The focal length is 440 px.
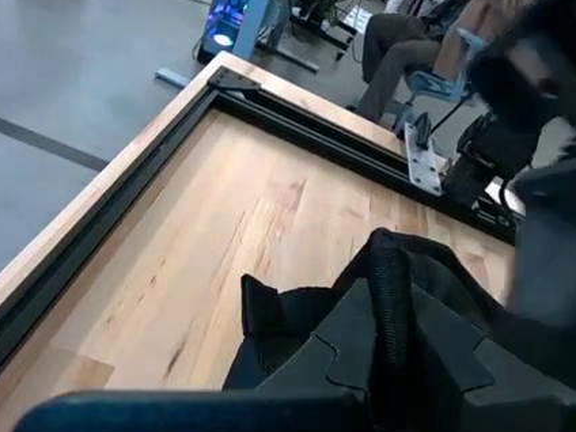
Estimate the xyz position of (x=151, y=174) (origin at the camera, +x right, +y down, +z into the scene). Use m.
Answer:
(-0.131, -0.040, 0.449)

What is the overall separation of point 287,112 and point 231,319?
0.373 metres

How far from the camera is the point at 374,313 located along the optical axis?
8.3 centimetres

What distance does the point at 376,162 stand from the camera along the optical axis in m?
0.637

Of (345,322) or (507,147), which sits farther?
(507,147)

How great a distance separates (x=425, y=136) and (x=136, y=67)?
6.774 feet

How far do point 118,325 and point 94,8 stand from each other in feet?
9.467

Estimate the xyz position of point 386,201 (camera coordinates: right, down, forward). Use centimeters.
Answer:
(13.7, -2.0, 59.5)

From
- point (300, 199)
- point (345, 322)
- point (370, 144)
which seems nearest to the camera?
point (345, 322)

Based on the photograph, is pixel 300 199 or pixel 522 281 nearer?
pixel 522 281

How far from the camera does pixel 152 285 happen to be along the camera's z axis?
36.8 centimetres

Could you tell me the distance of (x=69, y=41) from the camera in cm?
234.5

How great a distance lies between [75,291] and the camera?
0.342 m

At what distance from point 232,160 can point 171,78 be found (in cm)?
207.2

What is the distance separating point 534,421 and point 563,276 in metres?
0.087

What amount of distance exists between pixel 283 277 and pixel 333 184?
0.644ft

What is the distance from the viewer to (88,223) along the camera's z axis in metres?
0.373

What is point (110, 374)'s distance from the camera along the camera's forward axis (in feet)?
1.001

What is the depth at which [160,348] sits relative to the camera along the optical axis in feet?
1.085

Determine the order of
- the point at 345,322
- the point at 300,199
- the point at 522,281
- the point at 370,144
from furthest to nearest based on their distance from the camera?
the point at 370,144 > the point at 300,199 > the point at 522,281 > the point at 345,322

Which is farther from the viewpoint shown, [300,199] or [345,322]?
[300,199]

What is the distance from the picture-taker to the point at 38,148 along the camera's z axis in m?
1.709

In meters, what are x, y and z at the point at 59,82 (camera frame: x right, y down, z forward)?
(-0.988, -0.585, 2.060)
